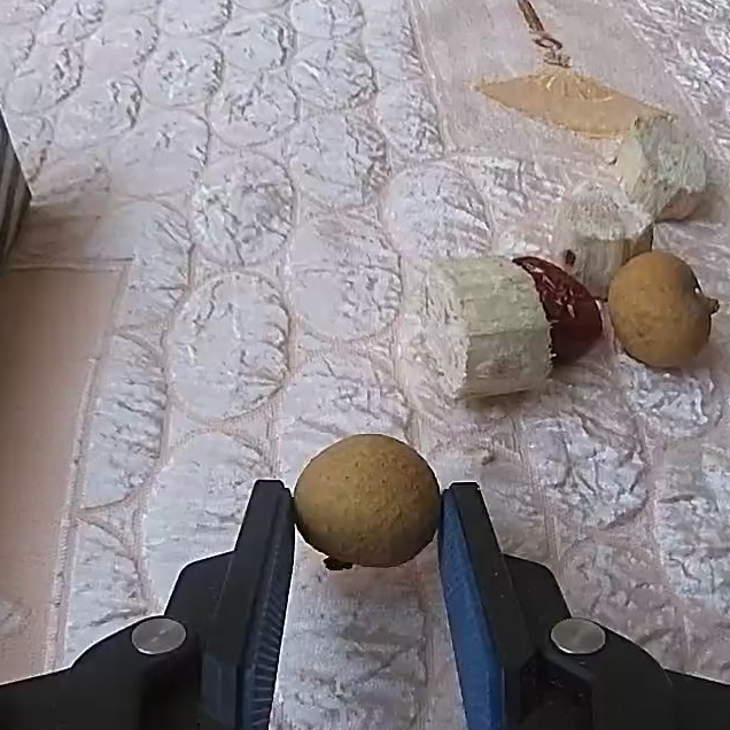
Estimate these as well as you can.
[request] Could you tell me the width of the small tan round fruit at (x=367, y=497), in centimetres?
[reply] Somewhere near 2.4 cm.
